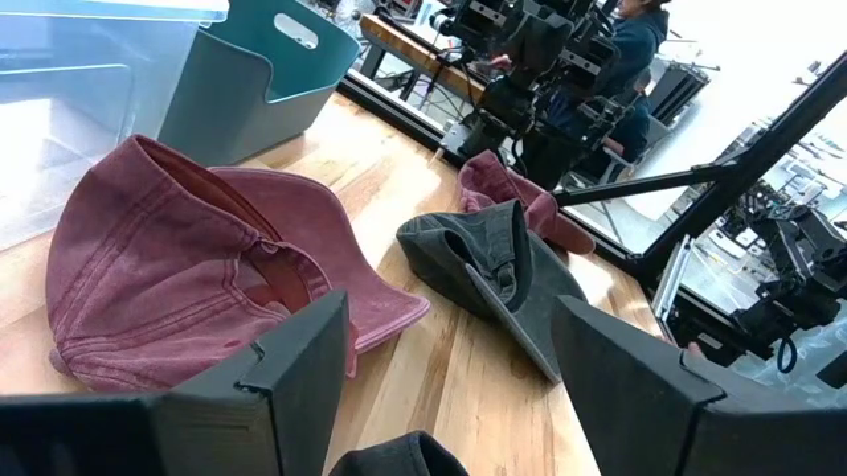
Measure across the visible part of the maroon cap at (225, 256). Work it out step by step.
Actual size ≈ 20.8 cm
Edges: (46, 268), (359, 248)
Size in the image = √((359 − 46)² + (268 − 248)²) = 314 px
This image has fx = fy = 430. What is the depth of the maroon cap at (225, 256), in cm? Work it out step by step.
Distance = focal length × actual size ÷ size in the image = 430 × 20.8 ÷ 314 = 28.5 cm
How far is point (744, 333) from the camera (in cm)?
80.1
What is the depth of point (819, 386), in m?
0.757
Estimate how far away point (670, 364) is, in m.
0.070
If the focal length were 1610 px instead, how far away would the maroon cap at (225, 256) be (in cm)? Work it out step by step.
Distance = focal length × actual size ÷ size in the image = 1610 × 20.8 ÷ 314 = 106.6 cm
